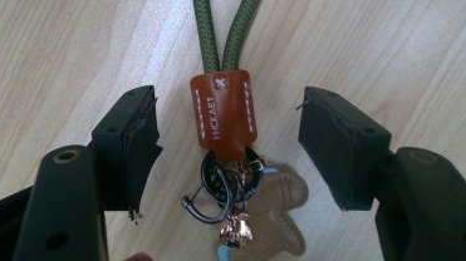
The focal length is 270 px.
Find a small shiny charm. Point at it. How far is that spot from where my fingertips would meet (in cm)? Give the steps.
Where the fingertips would meet: at (224, 98), depth: about 10.8 cm
Small shiny charm: at (235, 232), depth: about 12.9 cm
Forward = object depth - fingertip depth = 12.9 - 10.8 = 2.1 cm
Right of the fingertips: about 0.6 cm
Down from the fingertips: about 6.2 cm
Total distance = sqrt(forward^2 + right^2 + down^2) = sqrt(2.1^2 + 0.6^2 + 6.2^2) = 6.6 cm
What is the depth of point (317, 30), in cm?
12.3
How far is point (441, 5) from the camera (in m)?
0.12
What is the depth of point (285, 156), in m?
0.13
